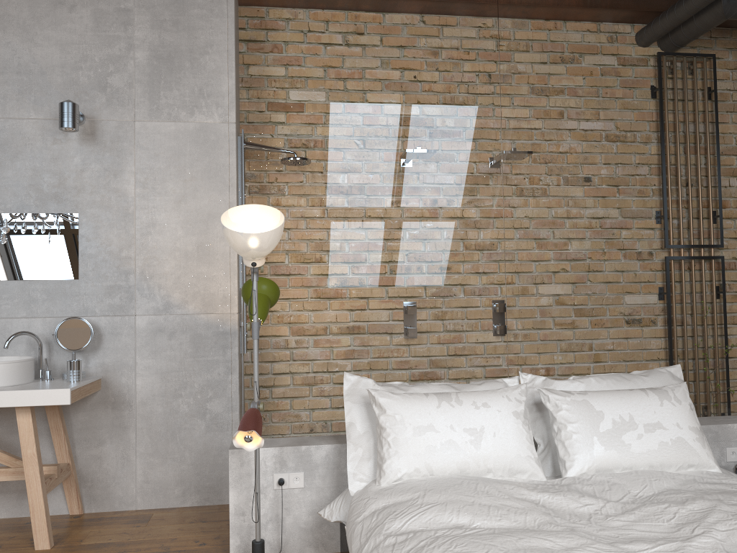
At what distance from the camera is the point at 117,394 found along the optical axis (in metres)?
3.64

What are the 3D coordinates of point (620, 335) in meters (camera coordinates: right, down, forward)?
(1.34, 0.32, 3.41)

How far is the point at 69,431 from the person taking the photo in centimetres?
359

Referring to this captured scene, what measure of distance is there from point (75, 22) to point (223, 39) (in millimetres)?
836

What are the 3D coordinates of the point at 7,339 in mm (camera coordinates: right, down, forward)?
(-1916, 334, 3388)

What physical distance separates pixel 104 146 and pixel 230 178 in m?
1.03

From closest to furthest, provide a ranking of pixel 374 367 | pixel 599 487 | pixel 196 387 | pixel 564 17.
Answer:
pixel 599 487, pixel 374 367, pixel 564 17, pixel 196 387

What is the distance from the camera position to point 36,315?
141 inches

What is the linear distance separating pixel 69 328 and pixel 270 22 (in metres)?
1.96

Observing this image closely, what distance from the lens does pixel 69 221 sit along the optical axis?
363 centimetres

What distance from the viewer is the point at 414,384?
2.99 meters

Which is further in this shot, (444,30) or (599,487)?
(444,30)

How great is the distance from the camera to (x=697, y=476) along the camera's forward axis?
265 cm

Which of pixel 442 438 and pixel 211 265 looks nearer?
pixel 442 438

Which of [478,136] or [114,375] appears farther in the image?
[114,375]

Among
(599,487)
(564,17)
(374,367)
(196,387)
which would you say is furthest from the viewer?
(196,387)

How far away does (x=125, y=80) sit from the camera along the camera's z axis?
3716 mm

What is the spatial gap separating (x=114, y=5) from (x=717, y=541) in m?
3.92

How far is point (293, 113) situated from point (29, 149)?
161 centimetres

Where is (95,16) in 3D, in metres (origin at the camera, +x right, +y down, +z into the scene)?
(-1.59, -1.51, 3.71)

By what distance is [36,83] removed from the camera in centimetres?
365

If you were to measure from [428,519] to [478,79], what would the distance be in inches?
87.8

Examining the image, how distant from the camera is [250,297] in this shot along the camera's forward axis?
267 cm
